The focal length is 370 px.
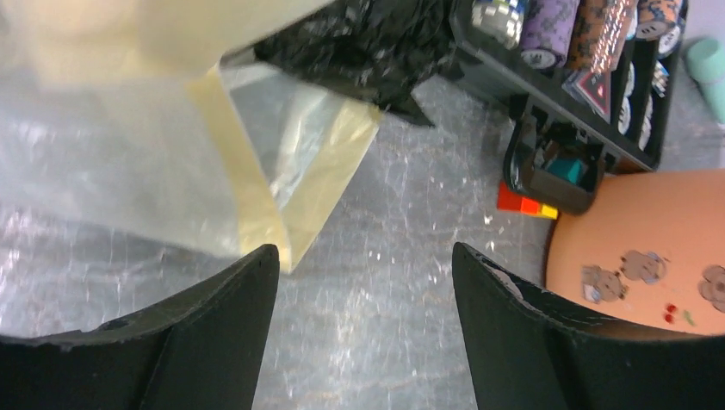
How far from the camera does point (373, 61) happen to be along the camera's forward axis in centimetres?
18.2

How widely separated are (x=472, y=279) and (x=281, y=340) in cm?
15.0

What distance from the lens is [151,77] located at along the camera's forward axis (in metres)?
0.089

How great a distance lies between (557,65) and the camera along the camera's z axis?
0.267 metres

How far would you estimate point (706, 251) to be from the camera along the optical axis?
0.261 metres

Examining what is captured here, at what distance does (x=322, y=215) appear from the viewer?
21.8 centimetres

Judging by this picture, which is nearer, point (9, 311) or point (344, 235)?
point (9, 311)

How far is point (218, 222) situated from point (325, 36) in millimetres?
103

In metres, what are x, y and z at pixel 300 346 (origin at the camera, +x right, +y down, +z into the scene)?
(-0.039, 0.090, 0.234)

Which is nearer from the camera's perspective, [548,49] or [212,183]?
[212,183]

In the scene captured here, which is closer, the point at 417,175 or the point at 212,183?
the point at 212,183

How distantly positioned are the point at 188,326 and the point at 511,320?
7.2 centimetres

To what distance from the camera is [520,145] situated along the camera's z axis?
275 millimetres

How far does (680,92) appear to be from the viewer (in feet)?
1.798

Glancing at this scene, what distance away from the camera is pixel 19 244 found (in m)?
0.159

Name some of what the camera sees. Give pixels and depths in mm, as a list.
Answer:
- black trash bag (359, 38): 185 mm

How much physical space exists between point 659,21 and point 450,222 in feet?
0.920

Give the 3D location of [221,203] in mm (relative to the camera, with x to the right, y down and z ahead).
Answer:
(-60, -1, 160)
